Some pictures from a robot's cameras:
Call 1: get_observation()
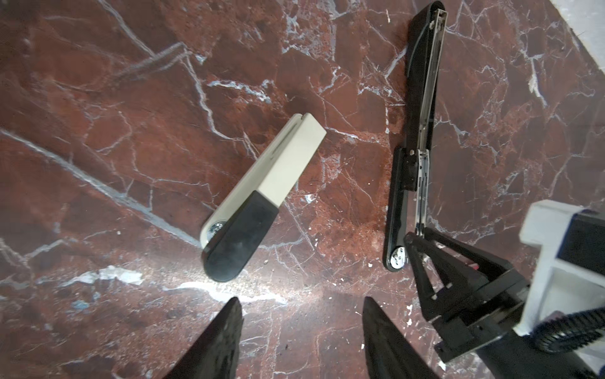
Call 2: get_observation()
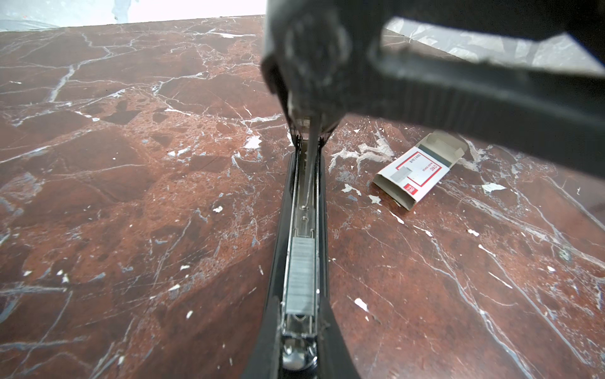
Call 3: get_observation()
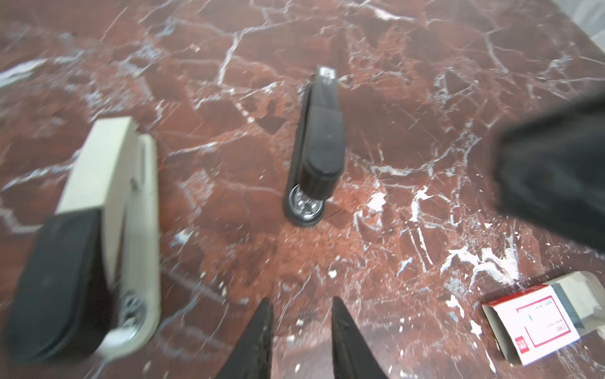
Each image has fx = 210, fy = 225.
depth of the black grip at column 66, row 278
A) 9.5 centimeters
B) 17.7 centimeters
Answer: A)
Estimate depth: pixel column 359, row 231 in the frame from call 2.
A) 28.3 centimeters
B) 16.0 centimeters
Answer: B)
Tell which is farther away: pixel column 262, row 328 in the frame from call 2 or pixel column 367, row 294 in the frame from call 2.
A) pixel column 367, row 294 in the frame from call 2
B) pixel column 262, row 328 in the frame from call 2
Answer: A)
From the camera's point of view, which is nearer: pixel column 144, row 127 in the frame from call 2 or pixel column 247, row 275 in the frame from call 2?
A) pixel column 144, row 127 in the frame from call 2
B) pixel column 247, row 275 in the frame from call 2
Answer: B)
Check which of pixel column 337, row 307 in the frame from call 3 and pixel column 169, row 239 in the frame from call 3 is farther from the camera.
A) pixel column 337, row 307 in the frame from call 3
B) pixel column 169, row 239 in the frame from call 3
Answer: B)
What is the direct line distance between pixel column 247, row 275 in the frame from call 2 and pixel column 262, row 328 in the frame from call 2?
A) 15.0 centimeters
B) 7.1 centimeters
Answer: B)
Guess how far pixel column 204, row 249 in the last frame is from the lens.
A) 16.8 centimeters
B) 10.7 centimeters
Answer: A)
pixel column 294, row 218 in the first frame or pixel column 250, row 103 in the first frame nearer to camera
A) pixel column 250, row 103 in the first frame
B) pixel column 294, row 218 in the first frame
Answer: A)
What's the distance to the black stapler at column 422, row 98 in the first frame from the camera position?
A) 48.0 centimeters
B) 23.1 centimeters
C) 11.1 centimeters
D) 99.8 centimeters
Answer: B)
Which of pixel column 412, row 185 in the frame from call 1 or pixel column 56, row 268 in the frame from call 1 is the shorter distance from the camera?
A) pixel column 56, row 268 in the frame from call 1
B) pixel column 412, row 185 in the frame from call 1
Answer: A)
